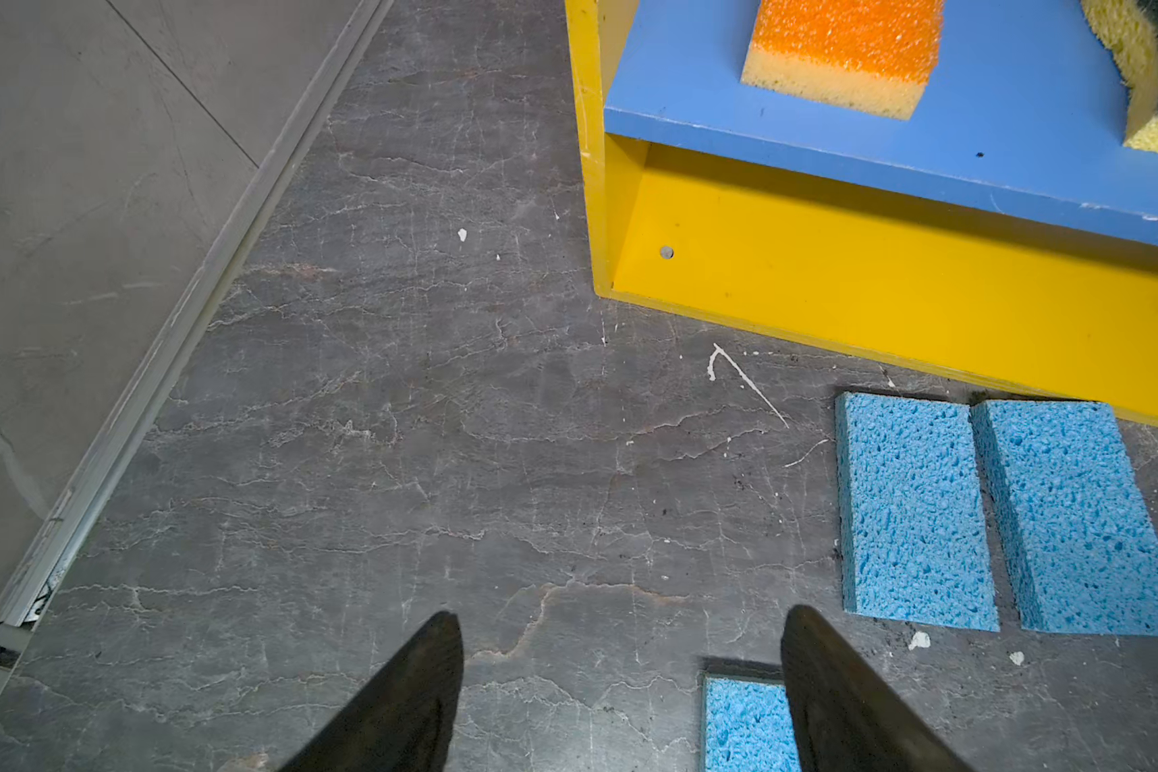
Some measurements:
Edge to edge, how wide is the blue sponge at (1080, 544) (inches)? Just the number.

3.2

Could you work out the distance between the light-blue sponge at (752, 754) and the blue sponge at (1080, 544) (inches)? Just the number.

8.3

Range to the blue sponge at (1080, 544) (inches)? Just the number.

9.9

